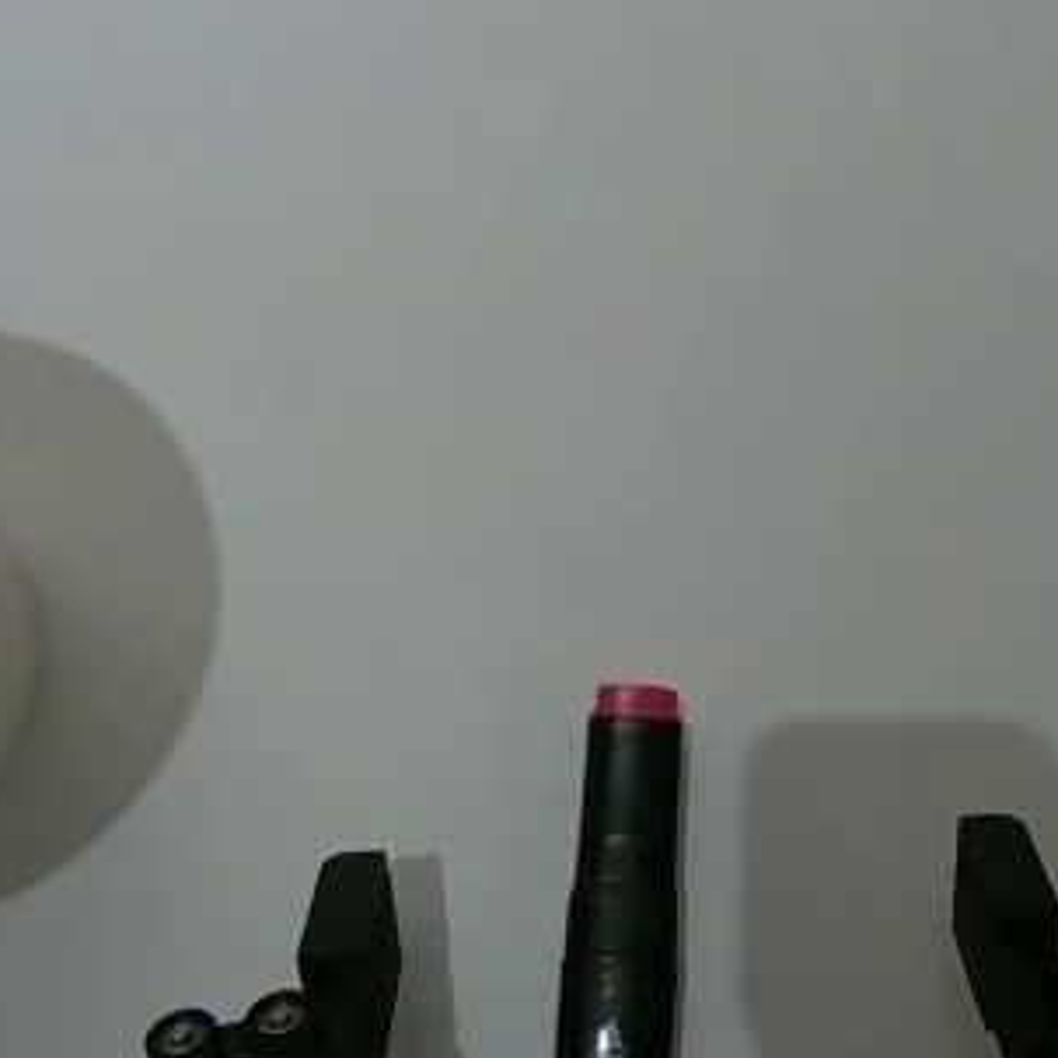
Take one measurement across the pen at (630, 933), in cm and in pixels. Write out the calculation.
Physical size ≈ 1.6 cm
Edges: (566, 929), (681, 937)
Size in pixels = √((681 − 566)² + (937 − 929)²) = 115 px
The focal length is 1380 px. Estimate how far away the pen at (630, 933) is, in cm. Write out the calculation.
Depth = focal length × physical size / size in pixels = 1380 × 1.6 / 115 = 19.2 cm
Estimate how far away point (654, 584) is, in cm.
22.1
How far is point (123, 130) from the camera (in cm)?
24.5
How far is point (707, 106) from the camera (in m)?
0.250
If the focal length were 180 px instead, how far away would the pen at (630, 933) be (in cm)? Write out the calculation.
Depth = focal length × physical size / size in pixels = 180 × 1.6 / 115 = 2.5 cm
